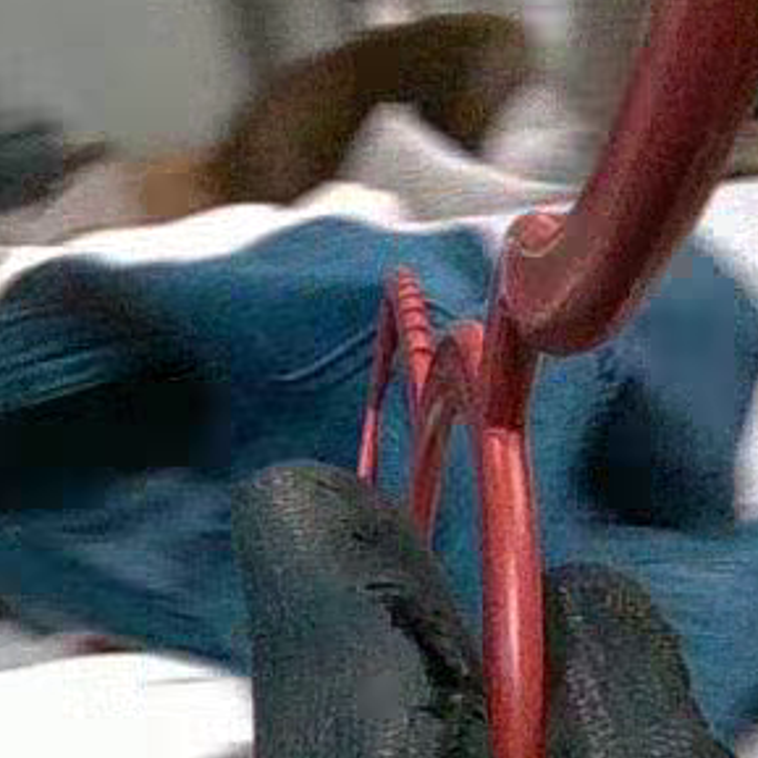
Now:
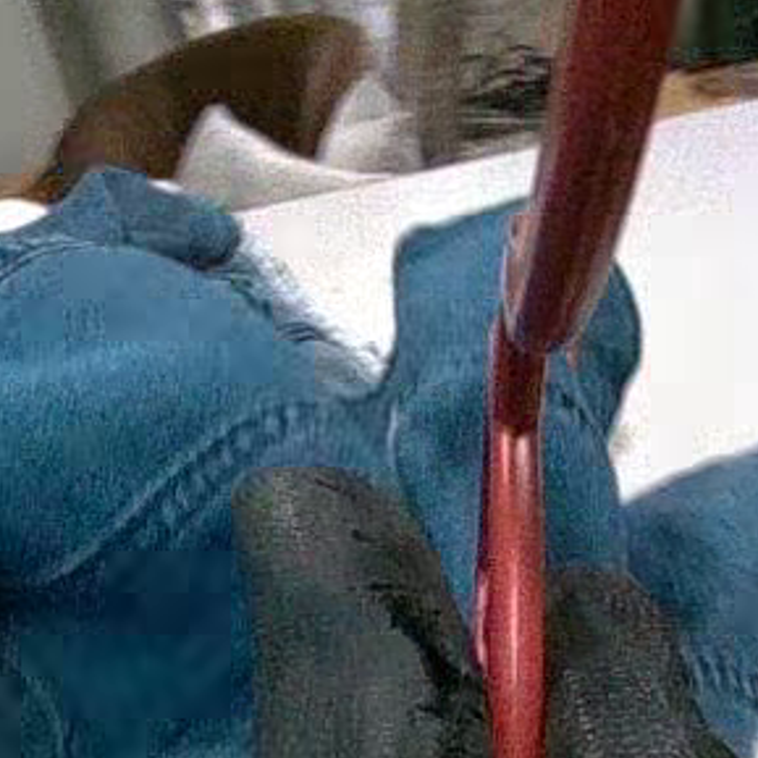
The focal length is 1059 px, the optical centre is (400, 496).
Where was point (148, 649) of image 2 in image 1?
hidden
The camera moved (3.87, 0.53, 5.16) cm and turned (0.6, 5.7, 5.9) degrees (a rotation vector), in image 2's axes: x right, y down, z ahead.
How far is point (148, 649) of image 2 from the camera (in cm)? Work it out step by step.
In image 1: hidden, so can't triangulate
Estimated depth ~ 18.7 cm
